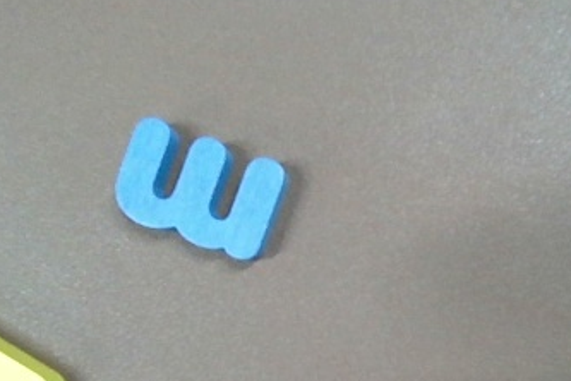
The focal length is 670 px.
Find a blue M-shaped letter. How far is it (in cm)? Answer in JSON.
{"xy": [191, 210], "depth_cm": 14.9}
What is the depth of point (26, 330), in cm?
15.7
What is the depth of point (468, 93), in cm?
15.6
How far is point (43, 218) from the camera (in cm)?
15.7
